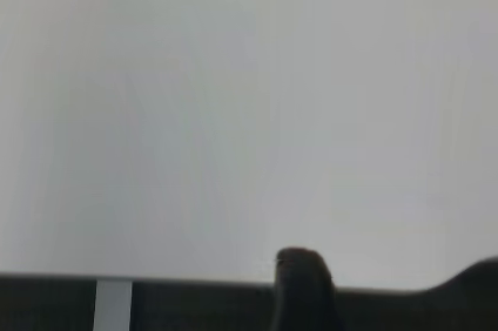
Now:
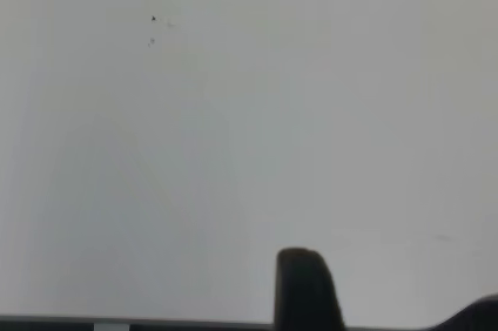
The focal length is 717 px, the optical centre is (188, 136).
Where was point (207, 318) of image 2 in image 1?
[209, 276]
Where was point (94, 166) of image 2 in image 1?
[96, 123]
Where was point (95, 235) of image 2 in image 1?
[98, 193]
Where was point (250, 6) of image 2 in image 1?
out of view
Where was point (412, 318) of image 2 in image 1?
[413, 277]
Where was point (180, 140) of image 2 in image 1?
[183, 97]
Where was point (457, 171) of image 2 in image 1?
[463, 130]
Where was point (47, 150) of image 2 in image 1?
[48, 107]
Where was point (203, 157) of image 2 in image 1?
[206, 115]
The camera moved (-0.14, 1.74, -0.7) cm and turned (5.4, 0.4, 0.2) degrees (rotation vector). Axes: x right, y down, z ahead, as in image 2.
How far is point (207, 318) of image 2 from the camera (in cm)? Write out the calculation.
Same point in image 1: (209, 276)
Lens distortion: small
With the camera's turn undone = (209, 276) rotated by (-5.4, -0.4, -0.2) degrees = (205, 348)
Disparity in y = 348 − 318 = 30 px
Pixels from centre = 348 − 136 = 212 px
Depth = (focal length × move down − pixels from centre × move ahead) / disparity = (717 × 1.74 − 212 × (-0.7)) / 30 = (1247.58 − (-148.4)) / 30 = 1395.98 / 30 = 46.5 cm
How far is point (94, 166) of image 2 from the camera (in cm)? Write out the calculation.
Same point in image 1: (96, 123)
Lens distortion: small
With the camera's turn undone = (96, 123) rotated by (-5.4, -0.4, -0.2) degrees = (91, 191)
Disparity in y = 191 − 166 = 25 px
Pixels from centre = 191 − 136 = 55 px
Depth = (focal length × move down − pixels from centre × move ahead) / disparity = (717 × 1.74 − 55 × (-0.7)) / 25 = (1247.58 − (-38.5)) / 25 = 1286.08 / 25 = 51.4 cm
